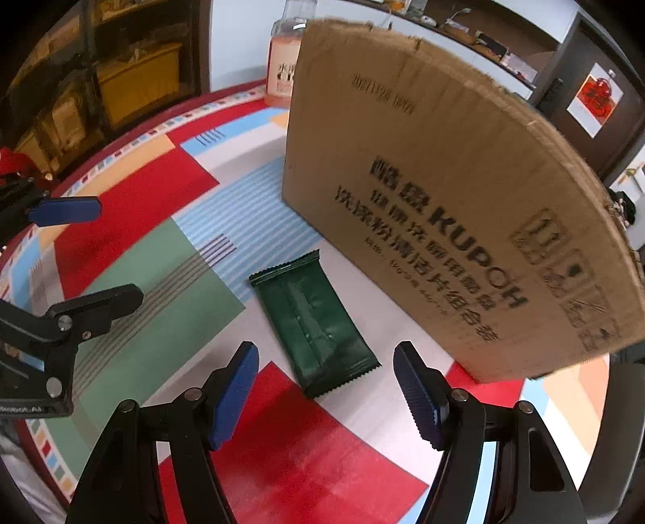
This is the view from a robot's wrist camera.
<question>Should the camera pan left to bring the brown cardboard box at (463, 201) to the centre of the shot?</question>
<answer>no</answer>
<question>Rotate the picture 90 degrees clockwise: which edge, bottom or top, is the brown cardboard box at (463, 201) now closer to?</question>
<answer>bottom</answer>
